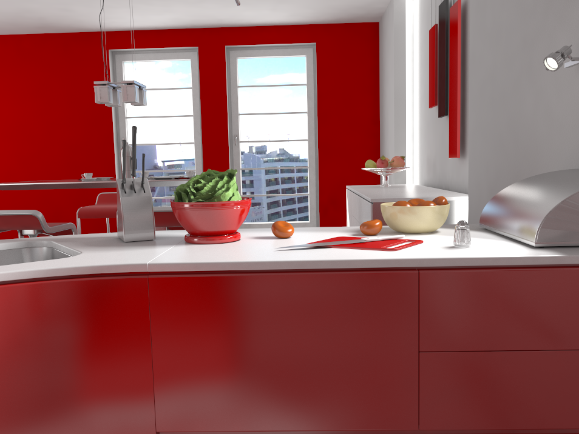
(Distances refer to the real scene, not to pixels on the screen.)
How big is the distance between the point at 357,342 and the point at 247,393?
0.28m

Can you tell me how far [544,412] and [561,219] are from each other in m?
0.44

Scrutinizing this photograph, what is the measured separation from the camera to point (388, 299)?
1.19 m

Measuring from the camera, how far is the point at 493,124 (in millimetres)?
2403

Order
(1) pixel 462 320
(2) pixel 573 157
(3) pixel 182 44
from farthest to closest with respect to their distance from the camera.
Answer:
(3) pixel 182 44 > (2) pixel 573 157 > (1) pixel 462 320

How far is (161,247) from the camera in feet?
4.70

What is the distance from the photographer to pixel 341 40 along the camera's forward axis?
19.3 feet

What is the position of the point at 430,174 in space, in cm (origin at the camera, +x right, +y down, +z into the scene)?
(118, -36, 455)

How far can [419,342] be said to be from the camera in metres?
1.20

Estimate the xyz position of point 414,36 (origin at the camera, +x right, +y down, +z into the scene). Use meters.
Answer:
(1.17, -1.69, 5.04)

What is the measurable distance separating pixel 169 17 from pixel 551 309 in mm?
5154

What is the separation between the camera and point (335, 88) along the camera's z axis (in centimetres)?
595

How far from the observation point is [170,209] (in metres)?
3.16

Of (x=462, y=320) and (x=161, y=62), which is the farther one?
(x=161, y=62)

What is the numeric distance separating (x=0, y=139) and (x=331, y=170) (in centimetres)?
377

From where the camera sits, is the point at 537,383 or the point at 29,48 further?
the point at 29,48

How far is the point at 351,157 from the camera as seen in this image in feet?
19.7

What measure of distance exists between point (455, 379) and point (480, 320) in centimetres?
14

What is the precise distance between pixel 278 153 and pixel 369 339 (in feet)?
16.6

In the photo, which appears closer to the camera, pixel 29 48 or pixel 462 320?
pixel 462 320

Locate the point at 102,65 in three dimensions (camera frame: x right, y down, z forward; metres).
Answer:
(-2.08, -1.69, 5.99)

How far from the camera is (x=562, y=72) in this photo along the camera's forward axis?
1756 millimetres

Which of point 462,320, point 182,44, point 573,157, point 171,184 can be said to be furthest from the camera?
point 182,44
